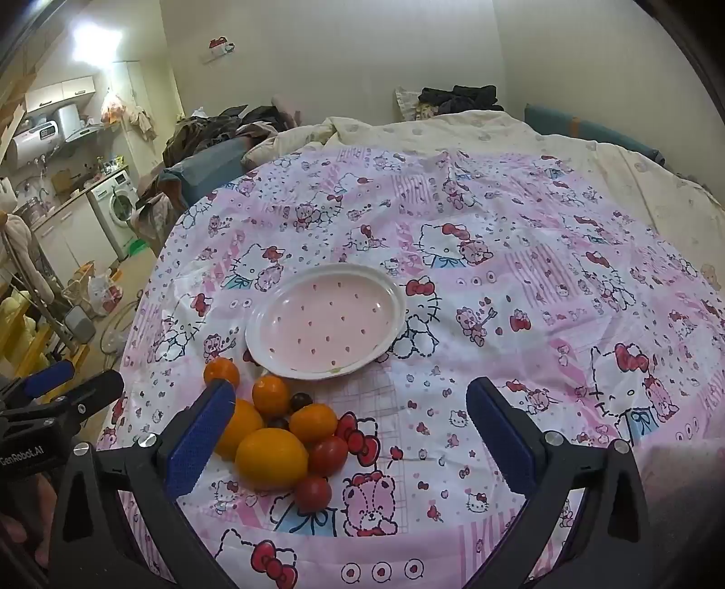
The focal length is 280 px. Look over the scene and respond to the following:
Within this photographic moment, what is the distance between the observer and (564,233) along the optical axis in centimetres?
39.1

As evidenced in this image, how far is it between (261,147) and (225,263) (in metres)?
0.613

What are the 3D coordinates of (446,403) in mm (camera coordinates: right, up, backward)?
(89, -95, -238)

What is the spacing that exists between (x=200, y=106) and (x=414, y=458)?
1.929m

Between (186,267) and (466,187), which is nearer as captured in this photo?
(186,267)

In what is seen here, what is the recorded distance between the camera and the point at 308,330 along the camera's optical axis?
0.355 meters

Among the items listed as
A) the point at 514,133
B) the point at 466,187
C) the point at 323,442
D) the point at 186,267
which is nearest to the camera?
the point at 323,442

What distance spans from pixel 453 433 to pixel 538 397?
99 millimetres

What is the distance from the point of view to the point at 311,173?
696mm

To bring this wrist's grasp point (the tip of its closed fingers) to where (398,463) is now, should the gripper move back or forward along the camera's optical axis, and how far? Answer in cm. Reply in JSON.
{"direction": "forward", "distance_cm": 7.6}

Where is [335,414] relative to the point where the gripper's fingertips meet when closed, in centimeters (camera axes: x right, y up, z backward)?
(-1.6, -7.4, -12.9)

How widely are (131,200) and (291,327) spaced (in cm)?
287.9

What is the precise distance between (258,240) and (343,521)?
48.9 centimetres

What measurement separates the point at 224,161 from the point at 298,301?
0.586 m

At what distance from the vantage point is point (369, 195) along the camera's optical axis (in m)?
0.574

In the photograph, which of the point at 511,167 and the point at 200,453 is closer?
the point at 200,453

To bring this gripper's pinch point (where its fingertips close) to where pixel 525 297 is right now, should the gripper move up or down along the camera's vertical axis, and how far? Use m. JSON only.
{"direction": "up", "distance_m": 0.041}

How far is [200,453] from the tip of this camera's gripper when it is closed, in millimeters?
77

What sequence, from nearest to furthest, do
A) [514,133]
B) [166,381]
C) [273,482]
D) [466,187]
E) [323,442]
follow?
[273,482], [323,442], [166,381], [466,187], [514,133]

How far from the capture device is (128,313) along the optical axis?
4.414ft

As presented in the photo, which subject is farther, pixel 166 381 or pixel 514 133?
pixel 514 133

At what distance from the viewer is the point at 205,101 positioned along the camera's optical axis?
1.199 meters

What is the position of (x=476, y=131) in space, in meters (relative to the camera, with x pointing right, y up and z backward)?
(0.554, 0.751, -0.977)

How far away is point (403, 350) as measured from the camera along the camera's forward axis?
29.6 centimetres

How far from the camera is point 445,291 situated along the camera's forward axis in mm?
343

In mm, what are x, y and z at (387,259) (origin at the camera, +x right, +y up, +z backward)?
(56, 66, -430)

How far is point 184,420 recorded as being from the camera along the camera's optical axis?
0.247 feet
